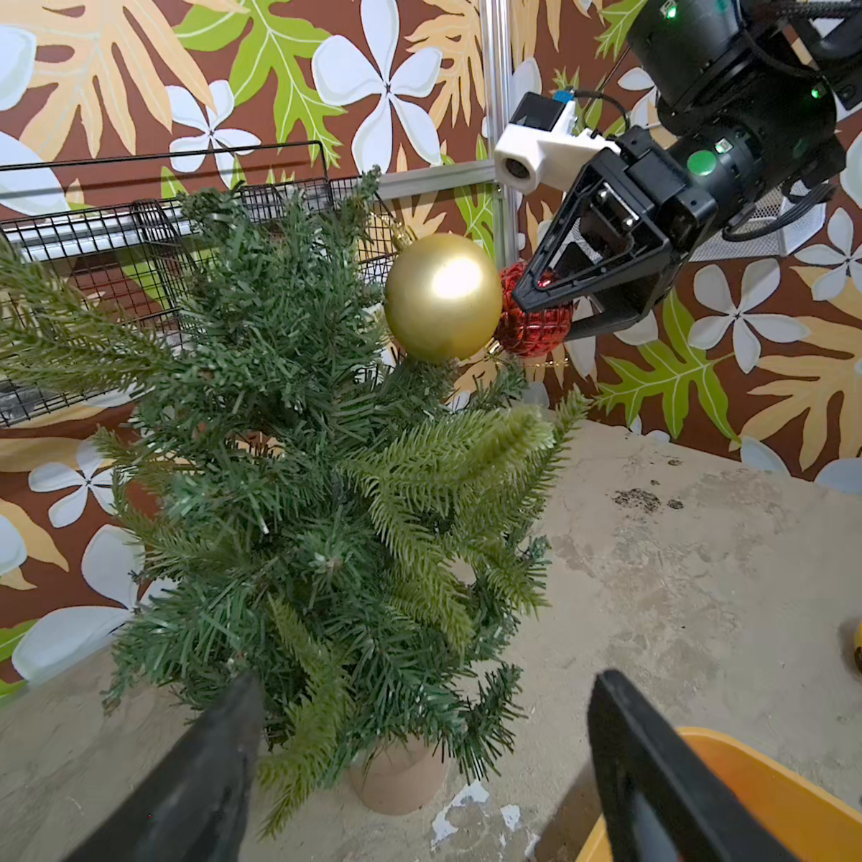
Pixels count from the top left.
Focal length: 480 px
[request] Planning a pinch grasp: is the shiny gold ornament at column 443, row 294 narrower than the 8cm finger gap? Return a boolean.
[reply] true
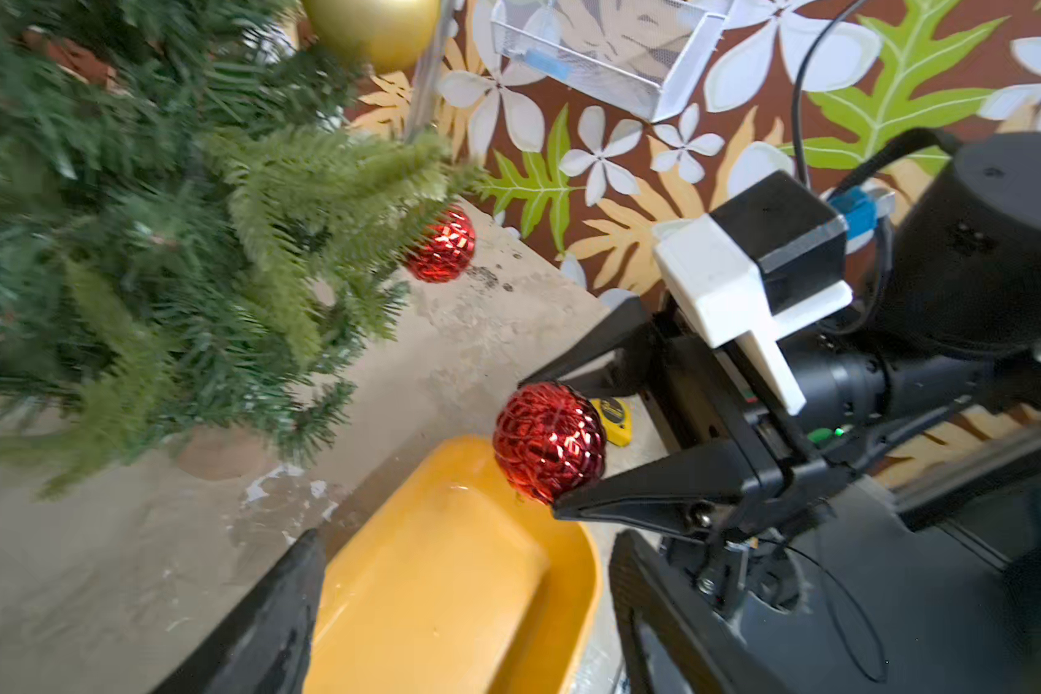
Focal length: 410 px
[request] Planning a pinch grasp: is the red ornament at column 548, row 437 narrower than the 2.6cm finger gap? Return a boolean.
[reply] false
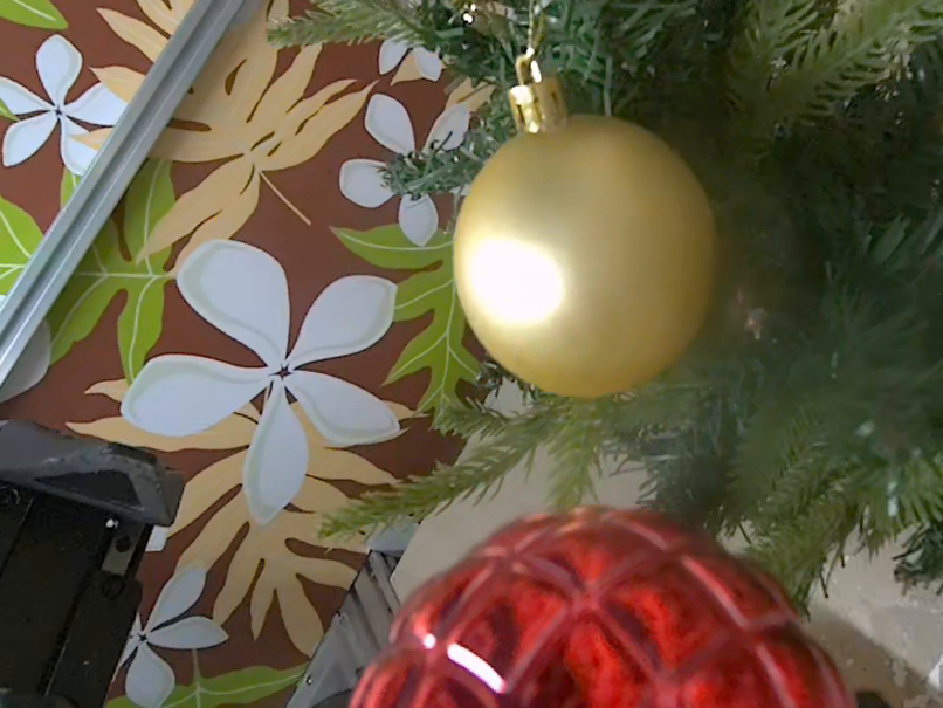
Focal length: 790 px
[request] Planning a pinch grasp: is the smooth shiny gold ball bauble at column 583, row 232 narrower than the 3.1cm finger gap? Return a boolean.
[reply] false
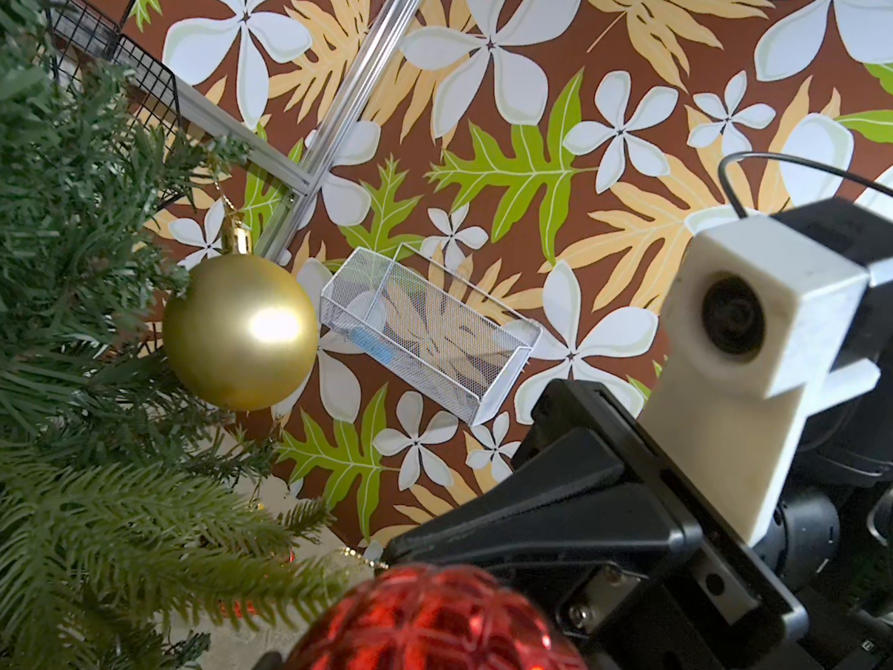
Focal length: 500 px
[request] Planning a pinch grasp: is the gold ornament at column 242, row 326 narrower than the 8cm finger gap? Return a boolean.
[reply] true
